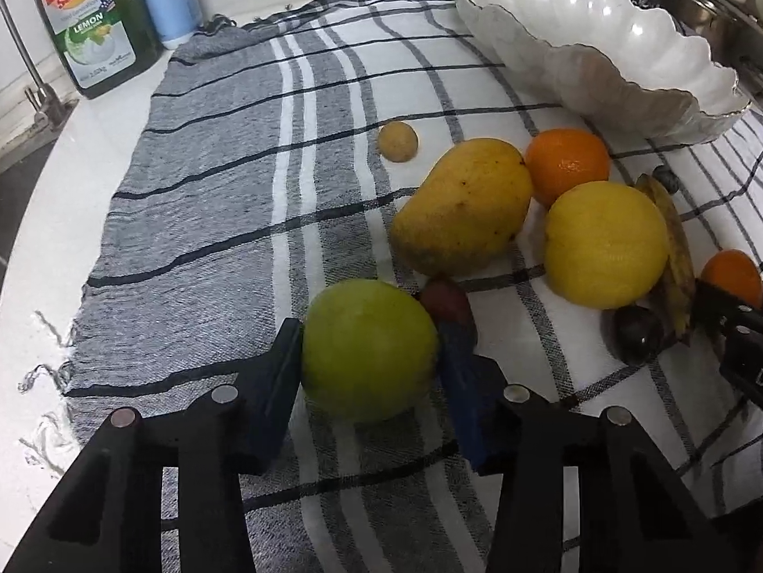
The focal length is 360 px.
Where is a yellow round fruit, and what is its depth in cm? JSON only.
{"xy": [604, 244], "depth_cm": 11.0}
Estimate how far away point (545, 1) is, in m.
0.298
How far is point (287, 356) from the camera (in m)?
0.094
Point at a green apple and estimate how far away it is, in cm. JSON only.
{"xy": [367, 350], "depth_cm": 9.6}
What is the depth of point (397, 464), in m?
0.112
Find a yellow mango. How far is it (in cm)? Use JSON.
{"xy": [463, 206], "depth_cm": 13.9}
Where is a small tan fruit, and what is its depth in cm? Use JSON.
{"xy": [398, 140], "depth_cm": 18.7}
